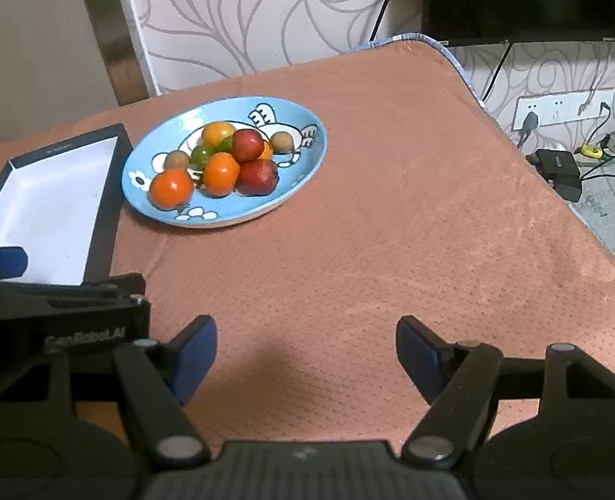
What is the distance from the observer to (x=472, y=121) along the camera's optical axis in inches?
17.63

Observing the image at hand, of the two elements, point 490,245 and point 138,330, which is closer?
point 138,330

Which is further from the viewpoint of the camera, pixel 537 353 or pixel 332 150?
pixel 332 150

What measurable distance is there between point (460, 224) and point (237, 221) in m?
0.186

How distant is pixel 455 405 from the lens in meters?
0.070

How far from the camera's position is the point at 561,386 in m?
0.068

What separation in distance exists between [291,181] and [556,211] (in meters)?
0.246

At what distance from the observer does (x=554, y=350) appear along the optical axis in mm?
85

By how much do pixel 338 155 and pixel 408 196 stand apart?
93 millimetres

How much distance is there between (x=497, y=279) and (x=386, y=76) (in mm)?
358

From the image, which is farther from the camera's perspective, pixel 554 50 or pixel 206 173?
pixel 554 50

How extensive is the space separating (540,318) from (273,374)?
0.619 feet

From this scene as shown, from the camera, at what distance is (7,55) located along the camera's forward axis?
19.87 inches

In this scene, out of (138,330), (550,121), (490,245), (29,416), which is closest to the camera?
(29,416)

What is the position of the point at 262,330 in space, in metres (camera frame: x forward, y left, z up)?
(0.293, 0.031, -0.056)

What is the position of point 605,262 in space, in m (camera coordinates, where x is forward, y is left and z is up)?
(0.289, -0.243, -0.014)

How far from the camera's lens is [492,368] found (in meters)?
0.083

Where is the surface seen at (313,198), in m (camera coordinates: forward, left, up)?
(0.381, -0.006, 0.046)

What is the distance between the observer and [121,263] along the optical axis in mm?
350

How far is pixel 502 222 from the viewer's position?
33.7 cm

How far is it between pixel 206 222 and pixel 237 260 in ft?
0.137

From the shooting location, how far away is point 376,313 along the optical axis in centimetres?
29.1

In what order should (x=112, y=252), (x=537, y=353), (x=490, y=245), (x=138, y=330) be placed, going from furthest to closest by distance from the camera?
1. (x=112, y=252)
2. (x=490, y=245)
3. (x=537, y=353)
4. (x=138, y=330)
